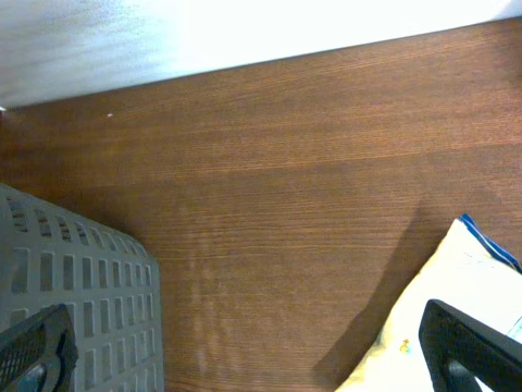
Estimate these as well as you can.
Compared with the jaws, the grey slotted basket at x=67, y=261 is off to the left.
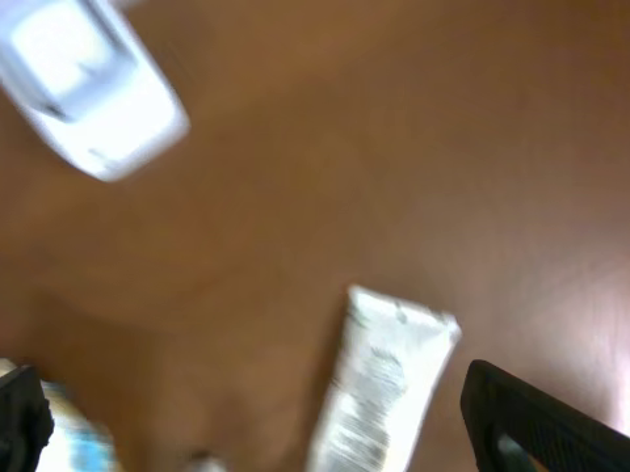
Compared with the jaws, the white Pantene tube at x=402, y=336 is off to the right.
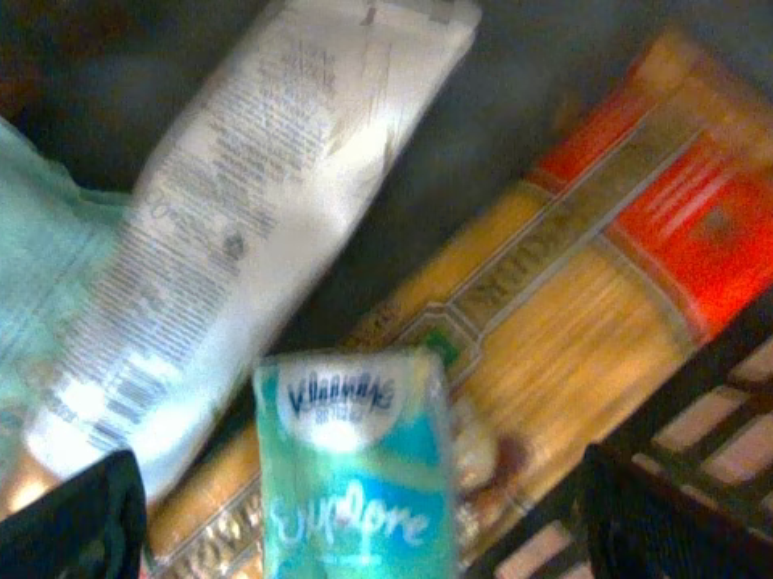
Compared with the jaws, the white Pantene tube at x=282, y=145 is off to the left.
